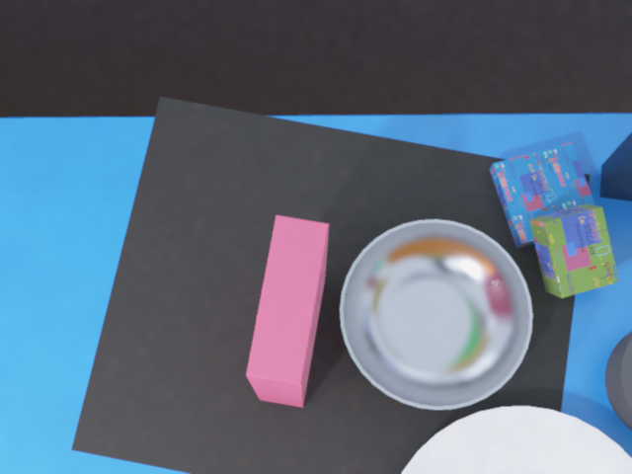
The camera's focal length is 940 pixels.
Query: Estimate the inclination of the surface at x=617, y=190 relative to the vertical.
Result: about 0°
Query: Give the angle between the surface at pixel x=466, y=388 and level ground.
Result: about 47°
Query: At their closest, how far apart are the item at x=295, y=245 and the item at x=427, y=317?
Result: about 1.8 centimetres
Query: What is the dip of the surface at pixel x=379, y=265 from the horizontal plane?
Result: about 42°
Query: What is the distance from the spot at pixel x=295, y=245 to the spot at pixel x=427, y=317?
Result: about 23.2 centimetres
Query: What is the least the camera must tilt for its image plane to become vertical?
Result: about 75°
